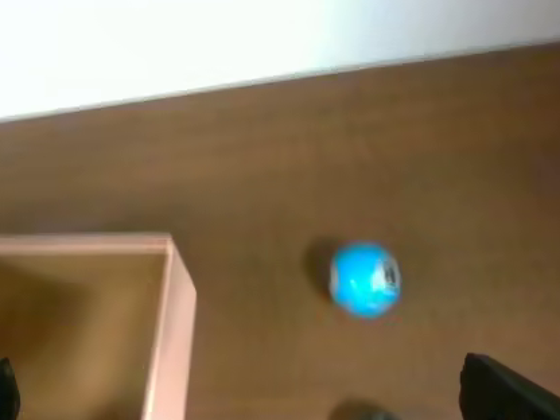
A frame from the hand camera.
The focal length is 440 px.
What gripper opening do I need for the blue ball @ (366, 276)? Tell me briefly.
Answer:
0.056 m
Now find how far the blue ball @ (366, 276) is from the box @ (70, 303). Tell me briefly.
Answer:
Somewhere around 0.284 m.
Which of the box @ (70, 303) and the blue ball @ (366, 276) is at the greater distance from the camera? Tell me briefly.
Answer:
Looks like the box.
